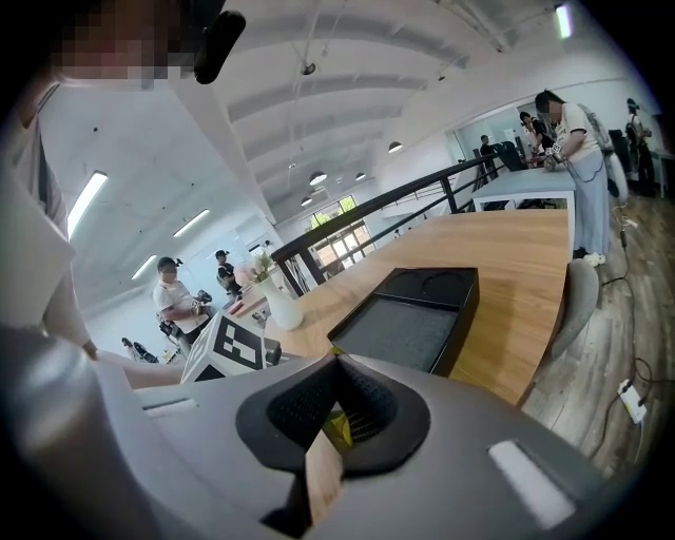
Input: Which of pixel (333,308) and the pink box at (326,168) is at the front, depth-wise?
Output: can't see any pink box
Input: Locate any box and estimate the distance from the camera (millimetres).
Output: (406,321), 255 mm
